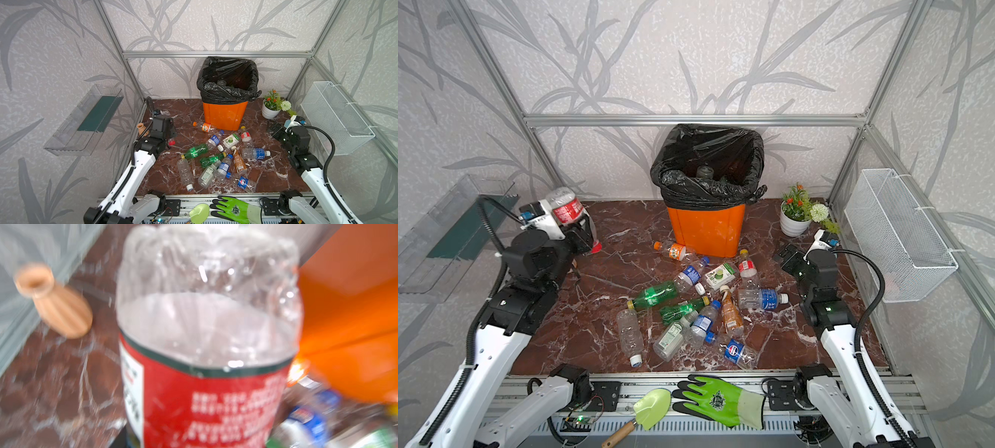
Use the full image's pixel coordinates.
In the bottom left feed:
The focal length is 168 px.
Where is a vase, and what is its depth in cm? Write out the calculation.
Location: (57, 308)
Edge pixels: (40, 316), (66, 286)
Span in pixels = √((66 − 40)² + (316 − 286)²) = 40 px
Real span ≈ 5.3 cm
Depth = focal length × real span ÷ span in pixels = 168 × 5.3 ÷ 40 = 22.3 cm
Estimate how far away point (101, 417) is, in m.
0.269
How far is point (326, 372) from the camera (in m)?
0.327
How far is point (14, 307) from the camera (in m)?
0.342
